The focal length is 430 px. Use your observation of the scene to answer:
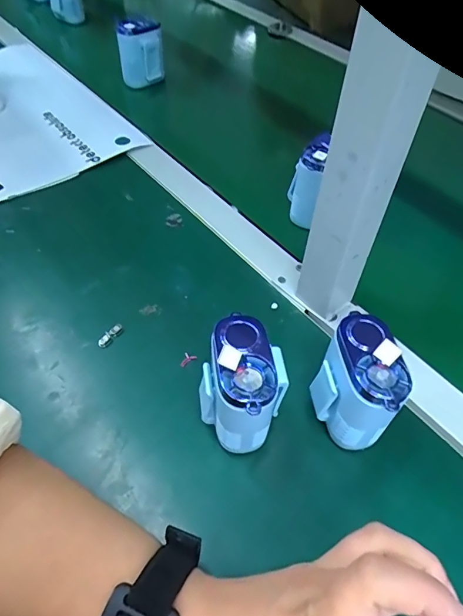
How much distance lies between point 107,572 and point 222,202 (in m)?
0.388

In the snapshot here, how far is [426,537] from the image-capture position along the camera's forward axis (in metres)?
0.299

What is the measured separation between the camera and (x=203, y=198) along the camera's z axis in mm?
506

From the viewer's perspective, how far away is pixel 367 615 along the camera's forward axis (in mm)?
168

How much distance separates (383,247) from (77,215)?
1.138 ft

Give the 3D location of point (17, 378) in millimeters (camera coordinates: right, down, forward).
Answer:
(-173, 57, 352)

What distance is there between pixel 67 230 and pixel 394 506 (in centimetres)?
38.7

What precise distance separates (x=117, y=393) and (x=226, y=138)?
1271mm

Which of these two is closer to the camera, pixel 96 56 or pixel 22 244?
pixel 22 244

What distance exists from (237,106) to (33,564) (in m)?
1.392

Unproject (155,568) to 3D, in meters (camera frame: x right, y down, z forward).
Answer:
(-0.039, 0.134, 0.223)

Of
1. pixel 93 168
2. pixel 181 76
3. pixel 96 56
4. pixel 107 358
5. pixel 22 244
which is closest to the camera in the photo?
pixel 107 358

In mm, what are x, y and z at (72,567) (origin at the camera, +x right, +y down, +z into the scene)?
(-80, 131, 219)

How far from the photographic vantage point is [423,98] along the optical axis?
0.258 m

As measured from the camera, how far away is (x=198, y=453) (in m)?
0.318

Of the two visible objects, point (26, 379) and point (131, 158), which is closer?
point (26, 379)

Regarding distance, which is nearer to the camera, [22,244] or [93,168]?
[22,244]

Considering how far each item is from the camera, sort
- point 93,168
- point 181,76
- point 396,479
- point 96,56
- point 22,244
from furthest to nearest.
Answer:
point 181,76, point 96,56, point 93,168, point 22,244, point 396,479

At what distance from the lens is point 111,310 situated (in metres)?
0.397

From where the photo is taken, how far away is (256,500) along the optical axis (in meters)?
0.313

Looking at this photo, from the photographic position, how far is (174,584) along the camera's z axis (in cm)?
21.9

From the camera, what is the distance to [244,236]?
1.520 ft

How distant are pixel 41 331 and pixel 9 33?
2.192ft
